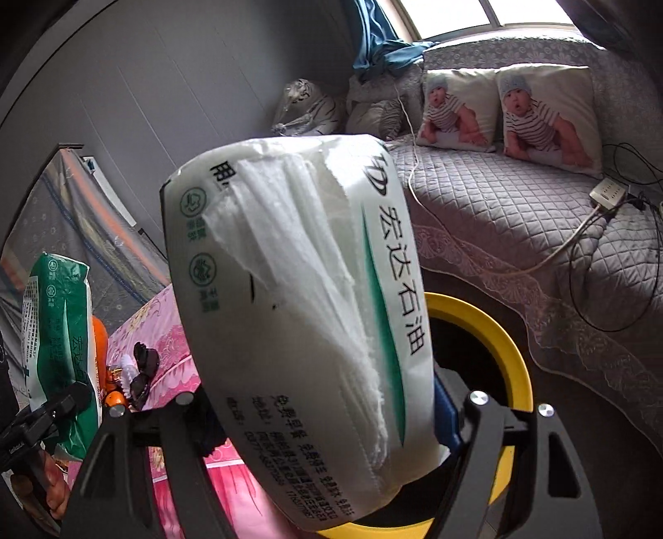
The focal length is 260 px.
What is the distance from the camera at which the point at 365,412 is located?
6.7cm

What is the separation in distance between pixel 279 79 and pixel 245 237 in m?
2.19

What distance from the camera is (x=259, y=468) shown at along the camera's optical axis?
6.7 cm

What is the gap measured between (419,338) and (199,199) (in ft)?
0.26

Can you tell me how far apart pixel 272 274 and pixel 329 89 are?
2082 millimetres

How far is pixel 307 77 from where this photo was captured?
1578 millimetres

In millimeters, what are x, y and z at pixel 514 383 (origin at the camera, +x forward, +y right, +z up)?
(166, 158, -87)

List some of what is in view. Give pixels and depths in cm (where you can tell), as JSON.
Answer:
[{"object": "yellow-rimmed bin", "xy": [511, 345], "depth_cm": 18.6}, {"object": "power strip", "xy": [609, 195]}, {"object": "grey quilted couch", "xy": [517, 215], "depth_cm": 42.4}]

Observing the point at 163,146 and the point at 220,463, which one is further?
the point at 163,146

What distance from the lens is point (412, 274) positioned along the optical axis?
0.261 feet

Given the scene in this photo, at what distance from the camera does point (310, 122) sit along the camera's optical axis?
1556 mm

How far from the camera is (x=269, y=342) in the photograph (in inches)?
2.45

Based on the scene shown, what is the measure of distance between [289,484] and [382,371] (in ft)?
0.18

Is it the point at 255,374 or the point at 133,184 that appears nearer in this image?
the point at 255,374

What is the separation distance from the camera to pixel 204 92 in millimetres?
1338

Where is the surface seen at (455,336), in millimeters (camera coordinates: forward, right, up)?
(251, 135, -58)

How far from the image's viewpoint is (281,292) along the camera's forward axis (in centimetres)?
6.2

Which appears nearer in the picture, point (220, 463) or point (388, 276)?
point (388, 276)
